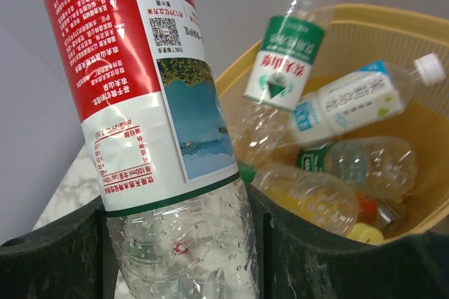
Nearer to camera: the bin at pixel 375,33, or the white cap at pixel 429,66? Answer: white cap
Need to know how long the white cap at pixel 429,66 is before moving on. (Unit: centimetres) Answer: 2.9
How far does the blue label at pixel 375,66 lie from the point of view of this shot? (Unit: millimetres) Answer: 283
